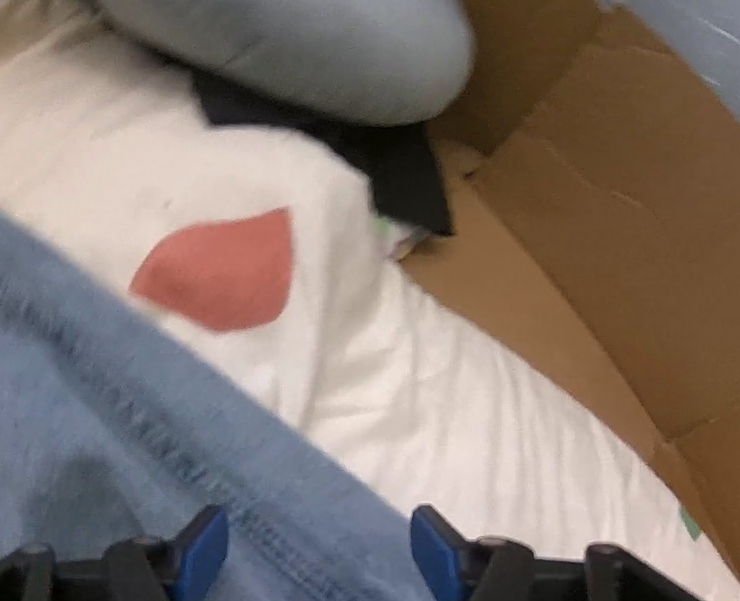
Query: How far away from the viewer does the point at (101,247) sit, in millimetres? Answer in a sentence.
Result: By my estimate, the point at (101,247) is 180 millimeters from the camera.
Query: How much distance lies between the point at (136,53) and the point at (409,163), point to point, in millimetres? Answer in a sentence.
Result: The distance from the point at (136,53) to the point at (409,163) is 186 millimeters.
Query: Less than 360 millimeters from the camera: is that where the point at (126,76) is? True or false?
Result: True
